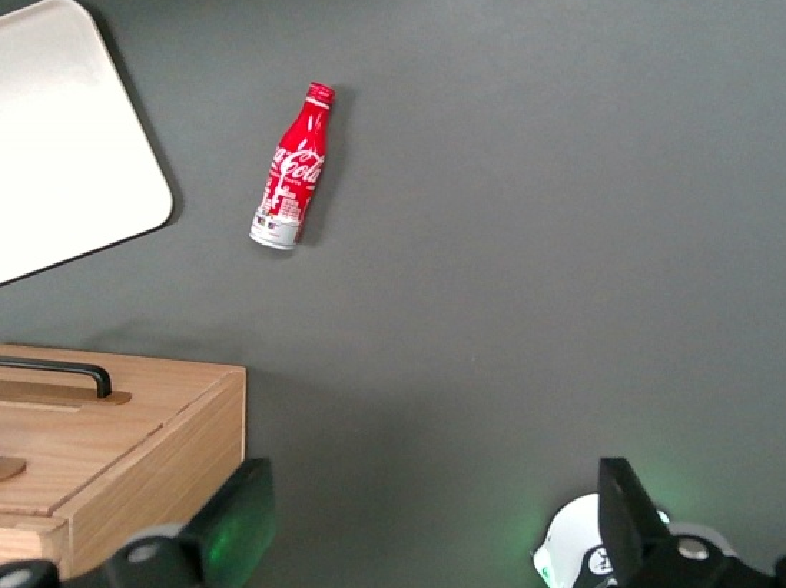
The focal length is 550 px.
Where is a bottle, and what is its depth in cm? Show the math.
Pixel: (297, 163)
Opposite edges: (270, 246), (322, 84)
Size in pixels = √((322 - 270)² + (246 - 84)²) = 170 px
Actual size ≈ 18.8 cm
Distance = focal length × actual size / size in pixels = 550 × 18.8 / 170 = 60.8 cm
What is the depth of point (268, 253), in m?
0.67
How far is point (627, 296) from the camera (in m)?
0.68
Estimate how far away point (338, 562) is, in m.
0.74
